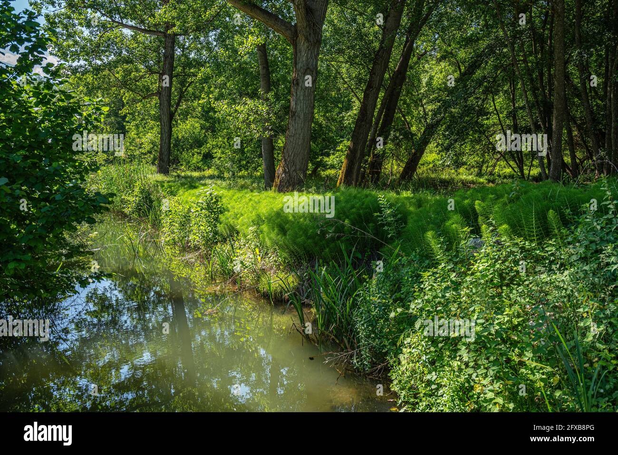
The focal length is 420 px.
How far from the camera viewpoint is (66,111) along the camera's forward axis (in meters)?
4.76

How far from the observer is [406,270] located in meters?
4.38

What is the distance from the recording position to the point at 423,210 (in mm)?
5574

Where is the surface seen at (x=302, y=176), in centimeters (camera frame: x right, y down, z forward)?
(-16, -121, 998)

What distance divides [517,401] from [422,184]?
851cm

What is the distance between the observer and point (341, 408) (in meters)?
3.95

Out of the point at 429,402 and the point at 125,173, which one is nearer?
the point at 429,402

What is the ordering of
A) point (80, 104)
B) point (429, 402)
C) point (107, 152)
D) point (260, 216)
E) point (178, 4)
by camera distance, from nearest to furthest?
point (429, 402) < point (80, 104) < point (260, 216) < point (178, 4) < point (107, 152)

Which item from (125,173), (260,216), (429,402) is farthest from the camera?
(125,173)

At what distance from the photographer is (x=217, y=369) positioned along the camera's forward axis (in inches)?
189

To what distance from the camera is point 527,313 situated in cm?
328

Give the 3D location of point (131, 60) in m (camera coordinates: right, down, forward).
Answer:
(-8.16, -7.69, 19.50)

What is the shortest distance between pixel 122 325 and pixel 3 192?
279 cm

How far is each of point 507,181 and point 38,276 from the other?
9.87 m

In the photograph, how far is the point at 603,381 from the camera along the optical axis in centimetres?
270

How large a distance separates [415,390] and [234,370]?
207cm

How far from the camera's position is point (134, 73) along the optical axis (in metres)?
20.6

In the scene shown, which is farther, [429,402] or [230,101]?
[230,101]

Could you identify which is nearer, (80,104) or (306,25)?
(80,104)

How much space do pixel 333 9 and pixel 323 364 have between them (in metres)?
14.5

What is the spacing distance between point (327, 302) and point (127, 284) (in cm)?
466

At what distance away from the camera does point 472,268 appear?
150 inches

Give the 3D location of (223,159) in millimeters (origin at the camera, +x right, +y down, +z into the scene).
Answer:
(-4344, -3437, 21594)
